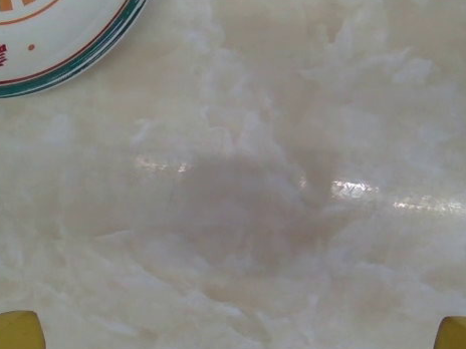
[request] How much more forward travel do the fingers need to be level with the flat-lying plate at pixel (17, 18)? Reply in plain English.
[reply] 0.164 m ahead.
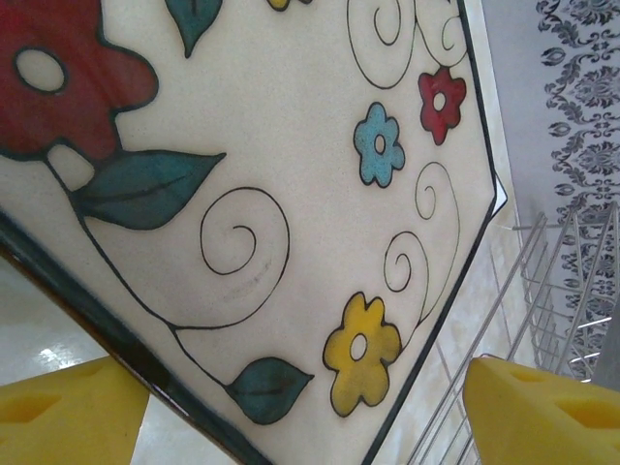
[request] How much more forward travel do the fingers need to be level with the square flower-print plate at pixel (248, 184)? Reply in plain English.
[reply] 0.041 m ahead.
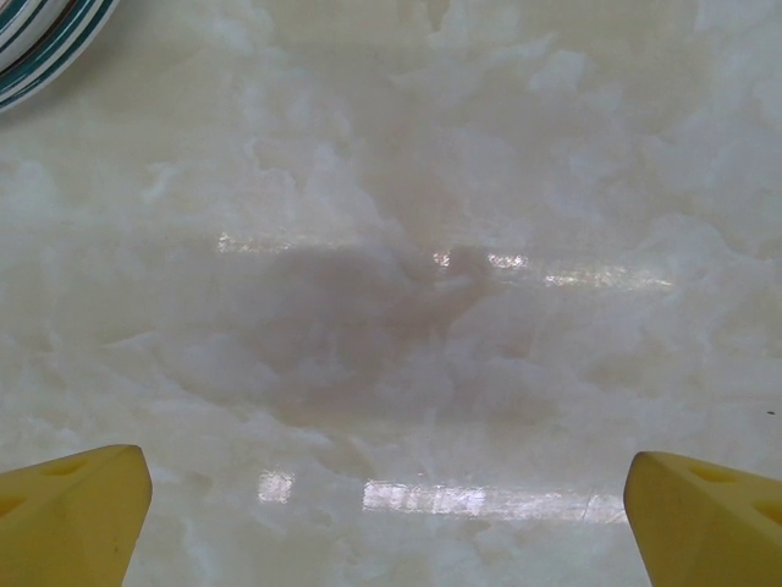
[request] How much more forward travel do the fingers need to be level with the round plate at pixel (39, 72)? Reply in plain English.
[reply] 0.093 m ahead.
